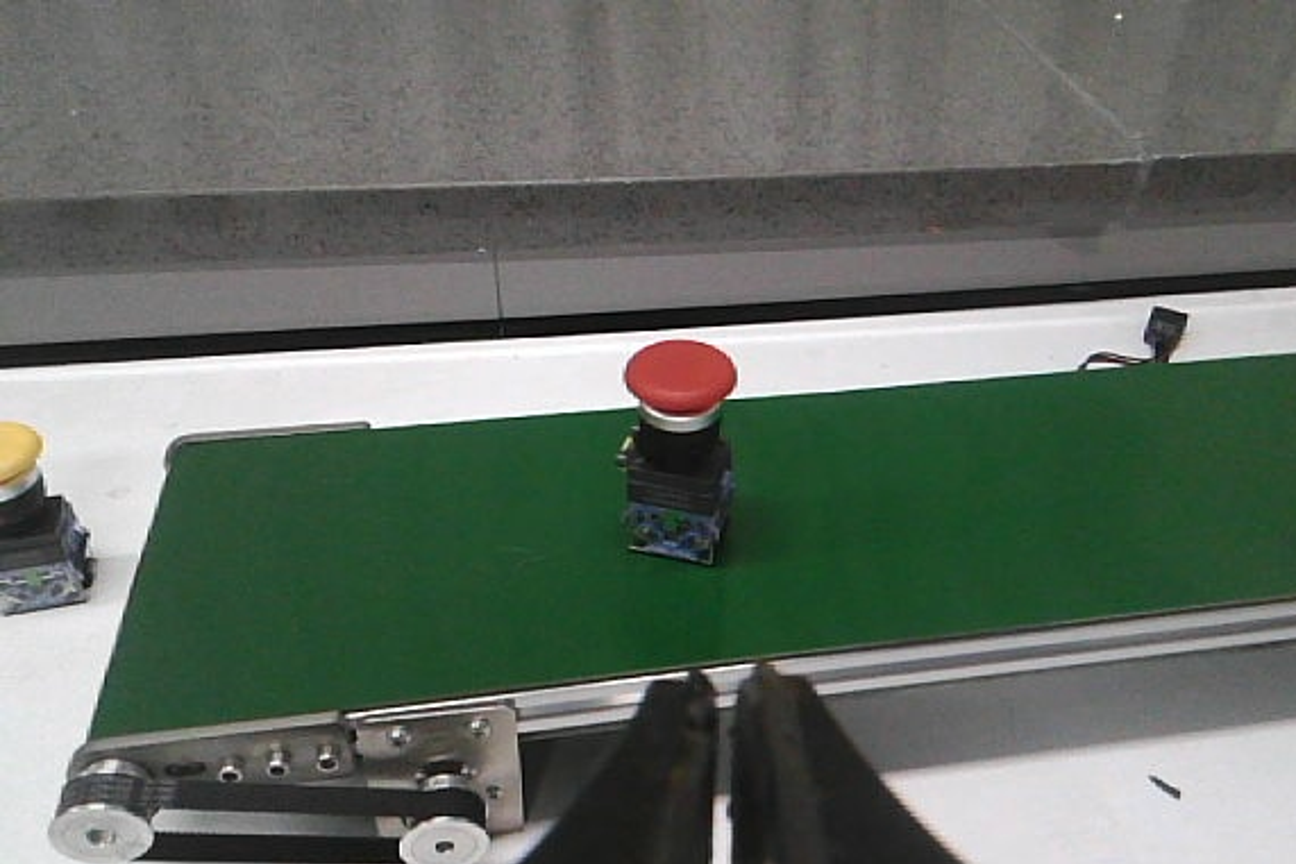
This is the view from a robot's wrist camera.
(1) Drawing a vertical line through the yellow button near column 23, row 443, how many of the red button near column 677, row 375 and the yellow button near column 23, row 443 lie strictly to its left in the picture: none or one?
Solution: none
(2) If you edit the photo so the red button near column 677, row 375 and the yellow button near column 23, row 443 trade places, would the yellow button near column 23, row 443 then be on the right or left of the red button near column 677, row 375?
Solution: right
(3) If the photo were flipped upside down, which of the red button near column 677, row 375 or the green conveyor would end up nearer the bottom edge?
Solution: the red button
